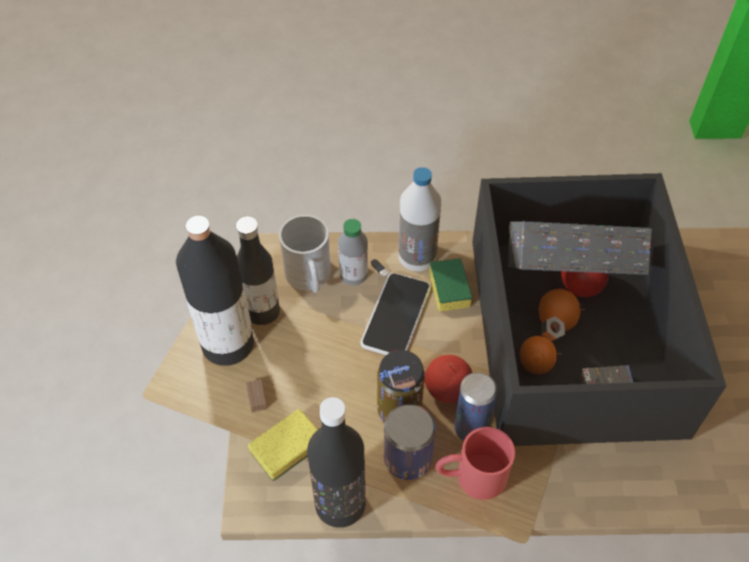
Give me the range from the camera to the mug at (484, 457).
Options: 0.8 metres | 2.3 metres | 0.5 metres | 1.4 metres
1.4 metres
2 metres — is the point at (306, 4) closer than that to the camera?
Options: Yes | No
No
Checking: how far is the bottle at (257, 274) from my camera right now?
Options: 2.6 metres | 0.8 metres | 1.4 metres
1.4 metres
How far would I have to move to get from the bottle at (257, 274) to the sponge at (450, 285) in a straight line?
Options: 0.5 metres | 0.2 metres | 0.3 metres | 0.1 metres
0.3 metres
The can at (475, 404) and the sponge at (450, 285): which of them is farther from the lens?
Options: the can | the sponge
the sponge
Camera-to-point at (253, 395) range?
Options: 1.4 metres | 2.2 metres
1.4 metres
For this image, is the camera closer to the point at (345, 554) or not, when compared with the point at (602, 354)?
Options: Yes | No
No
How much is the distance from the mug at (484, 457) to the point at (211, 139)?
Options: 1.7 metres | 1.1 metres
1.7 metres
